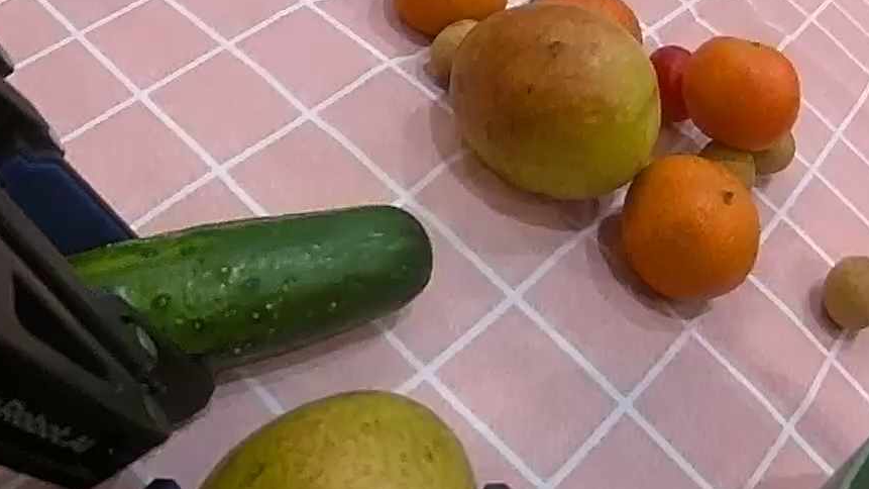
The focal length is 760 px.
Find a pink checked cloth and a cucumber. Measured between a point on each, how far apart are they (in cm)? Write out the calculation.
Pink checked cloth: pixel (216, 56), depth: about 26.8 cm
Cucumber: pixel (238, 292), depth: about 17.9 cm
Difference across the image: about 9.4 cm
Depth difference = 26.8 - 17.9 = 8.9 cm
Total distance = sqrt(difference across the image^2 + depth difference^2) = sqrt(9.4^2 + 8.9^2) = 12.9 cm
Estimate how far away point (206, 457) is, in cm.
19.6
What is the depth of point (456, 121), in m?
0.235
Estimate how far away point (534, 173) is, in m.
0.218
